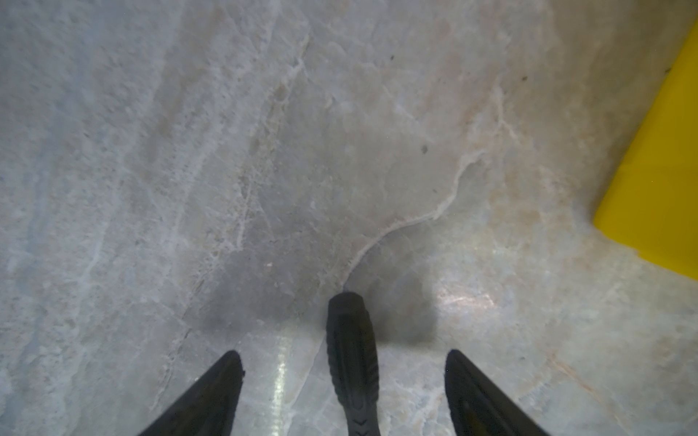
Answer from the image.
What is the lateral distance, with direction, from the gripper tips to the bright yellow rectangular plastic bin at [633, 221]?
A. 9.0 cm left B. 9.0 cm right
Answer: B. 9.0 cm right
